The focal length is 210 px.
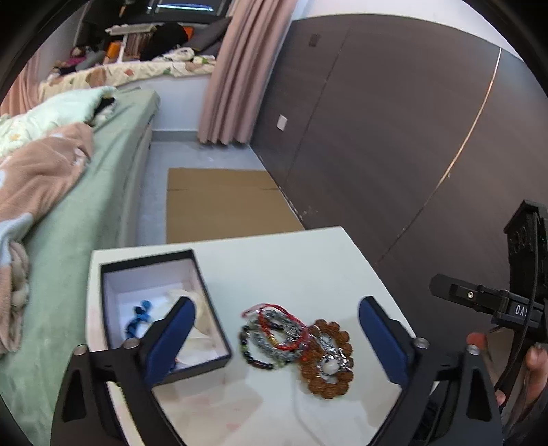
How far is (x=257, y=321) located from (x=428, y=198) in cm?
61.6

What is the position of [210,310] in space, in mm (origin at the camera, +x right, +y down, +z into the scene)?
(-56, 62, 170)

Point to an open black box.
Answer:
(164, 308)

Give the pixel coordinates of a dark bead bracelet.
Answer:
(255, 349)

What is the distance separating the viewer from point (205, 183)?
3.738ft

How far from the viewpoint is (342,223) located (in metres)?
0.870

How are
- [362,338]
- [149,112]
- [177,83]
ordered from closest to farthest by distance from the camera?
[362,338]
[149,112]
[177,83]

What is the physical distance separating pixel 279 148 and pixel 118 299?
1.272m

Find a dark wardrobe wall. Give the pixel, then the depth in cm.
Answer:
(394,137), 59.3 cm

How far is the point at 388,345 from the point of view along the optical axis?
7.2cm

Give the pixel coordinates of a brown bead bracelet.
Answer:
(327, 363)

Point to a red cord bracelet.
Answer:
(274, 325)

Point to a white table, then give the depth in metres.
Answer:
(290, 261), 0.315 metres

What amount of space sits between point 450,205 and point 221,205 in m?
0.990

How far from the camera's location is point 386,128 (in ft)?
2.004

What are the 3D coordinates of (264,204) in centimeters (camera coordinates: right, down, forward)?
(-6.1, -18.5, 114.6)

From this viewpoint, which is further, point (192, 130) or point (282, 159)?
point (192, 130)

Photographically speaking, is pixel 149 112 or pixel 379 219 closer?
pixel 379 219

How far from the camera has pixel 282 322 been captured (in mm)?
235

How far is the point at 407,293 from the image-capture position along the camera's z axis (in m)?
0.602

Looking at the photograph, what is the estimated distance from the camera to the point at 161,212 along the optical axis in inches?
34.79

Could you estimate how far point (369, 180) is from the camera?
2.363 feet

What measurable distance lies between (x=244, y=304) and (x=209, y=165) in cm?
125.1
